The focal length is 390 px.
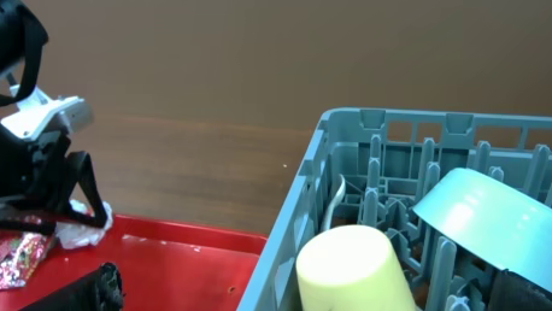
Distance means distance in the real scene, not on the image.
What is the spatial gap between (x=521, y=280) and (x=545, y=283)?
0.601ft

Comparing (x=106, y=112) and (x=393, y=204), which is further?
(x=106, y=112)

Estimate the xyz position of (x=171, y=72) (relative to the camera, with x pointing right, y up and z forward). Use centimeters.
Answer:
(-18.2, 14.6, 69.9)

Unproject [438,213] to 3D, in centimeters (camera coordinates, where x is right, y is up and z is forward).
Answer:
(11.2, -4.0, 26.2)

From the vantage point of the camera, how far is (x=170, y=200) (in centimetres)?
48.9

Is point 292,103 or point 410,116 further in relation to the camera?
point 292,103

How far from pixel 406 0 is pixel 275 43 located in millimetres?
208

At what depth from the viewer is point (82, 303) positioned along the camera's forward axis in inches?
3.26

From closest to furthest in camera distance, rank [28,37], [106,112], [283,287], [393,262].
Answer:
1. [393,262]
2. [283,287]
3. [28,37]
4. [106,112]

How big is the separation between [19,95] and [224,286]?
0.22 meters

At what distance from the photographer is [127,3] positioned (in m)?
0.67

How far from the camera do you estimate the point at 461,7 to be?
51.1 cm

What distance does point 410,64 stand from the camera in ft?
1.85

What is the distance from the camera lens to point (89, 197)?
0.38 metres

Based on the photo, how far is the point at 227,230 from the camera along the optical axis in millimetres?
399

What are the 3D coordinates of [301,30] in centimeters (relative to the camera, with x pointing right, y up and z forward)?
(4.1, 19.2, 59.4)

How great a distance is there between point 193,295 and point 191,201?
0.512 ft

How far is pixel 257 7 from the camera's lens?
1.972 ft

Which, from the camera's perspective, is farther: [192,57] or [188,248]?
[192,57]

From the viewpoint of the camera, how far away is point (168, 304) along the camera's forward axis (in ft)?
1.11

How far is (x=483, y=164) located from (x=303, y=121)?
0.33 meters

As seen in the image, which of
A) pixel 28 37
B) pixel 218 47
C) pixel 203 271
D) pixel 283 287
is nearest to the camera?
pixel 283 287

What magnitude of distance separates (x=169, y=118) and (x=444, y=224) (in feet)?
1.94
